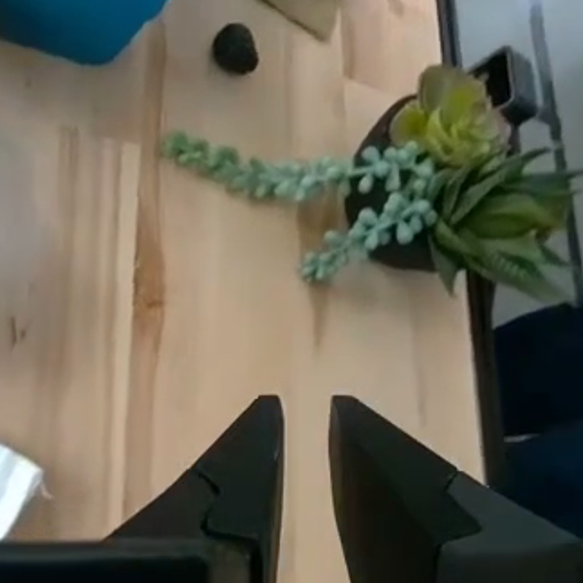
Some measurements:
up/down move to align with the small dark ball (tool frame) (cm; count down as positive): -8.8
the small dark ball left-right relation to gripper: left
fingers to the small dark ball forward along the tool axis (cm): 26.1
